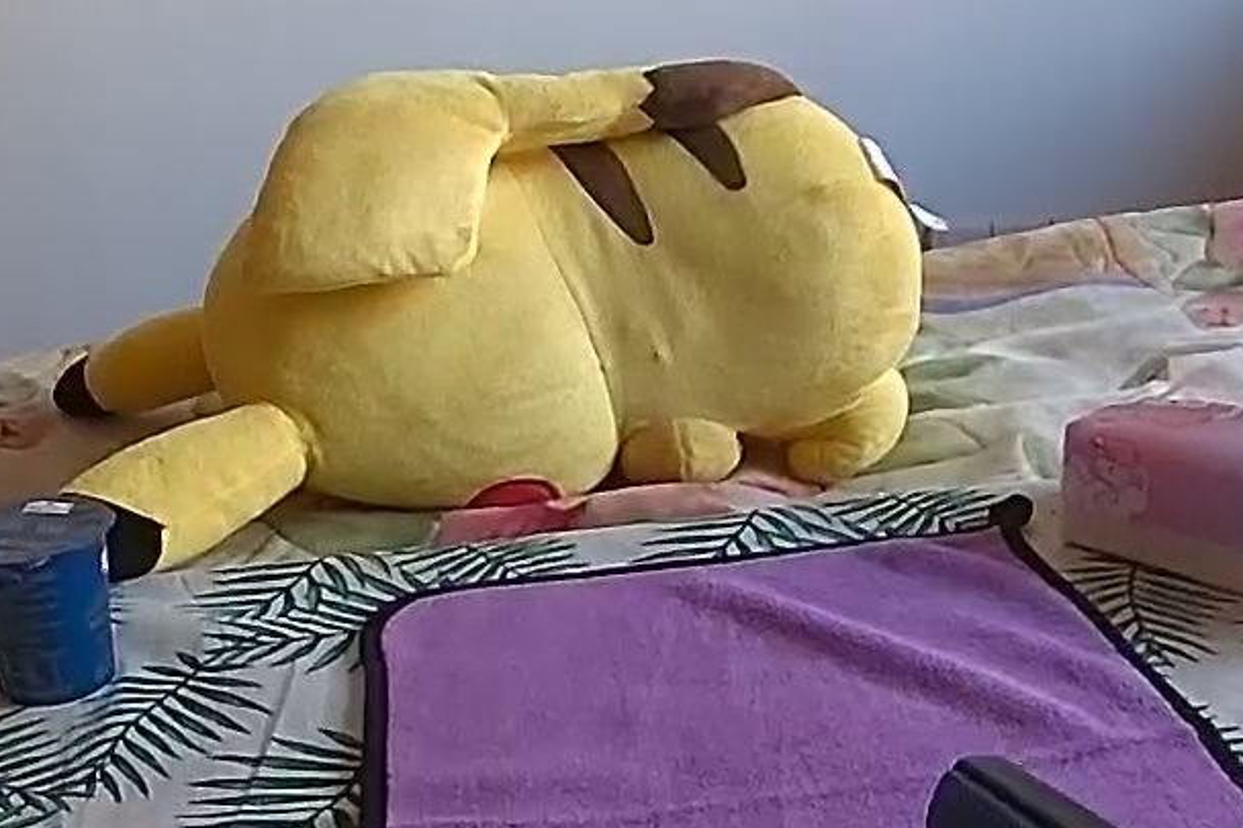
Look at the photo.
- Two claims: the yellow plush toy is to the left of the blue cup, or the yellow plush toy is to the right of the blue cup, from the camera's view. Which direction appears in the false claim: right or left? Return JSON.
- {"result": "left"}
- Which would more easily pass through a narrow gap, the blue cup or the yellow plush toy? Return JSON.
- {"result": "the blue cup"}
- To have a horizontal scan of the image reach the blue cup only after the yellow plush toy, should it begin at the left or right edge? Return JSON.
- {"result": "right"}
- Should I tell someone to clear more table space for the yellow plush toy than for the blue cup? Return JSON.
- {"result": "yes"}
